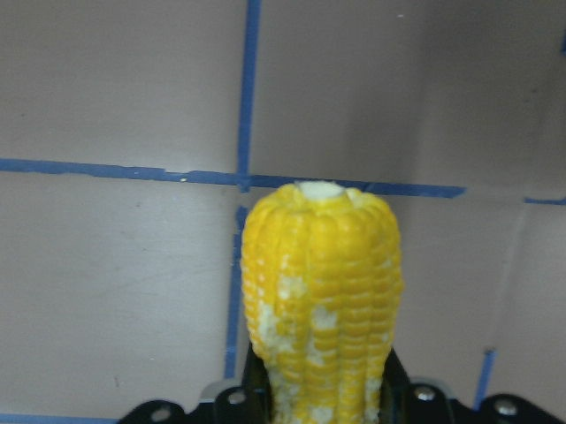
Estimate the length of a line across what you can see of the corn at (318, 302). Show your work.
Actual span ≈ 4.6 cm
Opposite edges: (244, 302), (398, 302)
Span in the image = 398 - 244 = 154 px
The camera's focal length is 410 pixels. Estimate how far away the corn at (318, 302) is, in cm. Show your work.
Distance = focal length * actual span / span in the image = 410 * 4.6 / 154 = 12.2 cm
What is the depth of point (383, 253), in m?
0.117
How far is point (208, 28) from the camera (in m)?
0.306
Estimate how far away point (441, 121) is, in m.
0.328
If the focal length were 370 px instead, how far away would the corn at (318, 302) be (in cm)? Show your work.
Distance = focal length * actual span / span in the image = 370 * 4.6 / 154 = 11.1 cm
